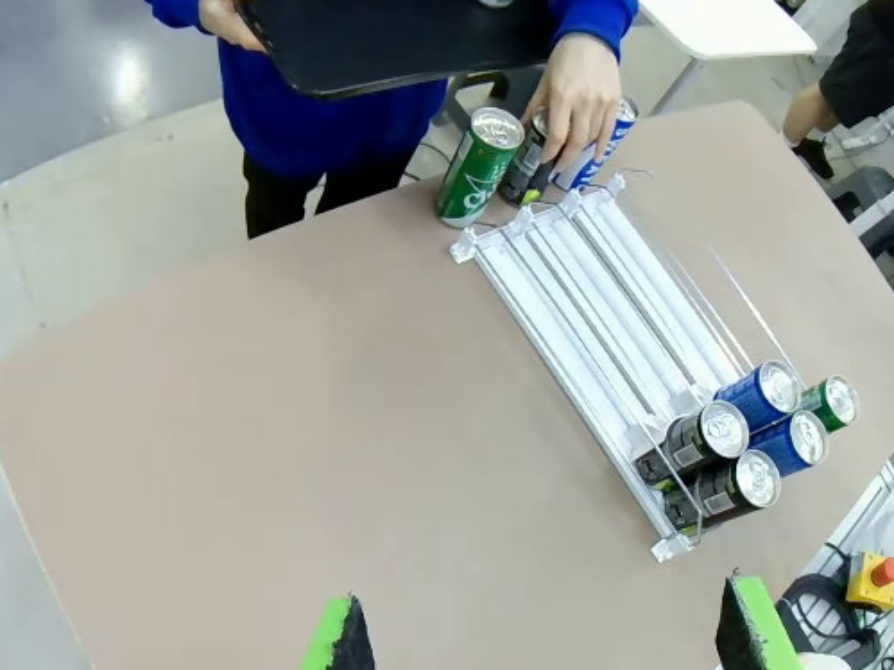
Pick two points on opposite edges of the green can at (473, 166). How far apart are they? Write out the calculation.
Actual size ≈ 4.8 cm
Edges: (455, 157), (500, 180)
Size in the image = √((500 − 455)² + (180 − 157)²) = 51 px
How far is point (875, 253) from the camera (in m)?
2.253
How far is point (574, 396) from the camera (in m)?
0.637
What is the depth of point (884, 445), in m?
0.808
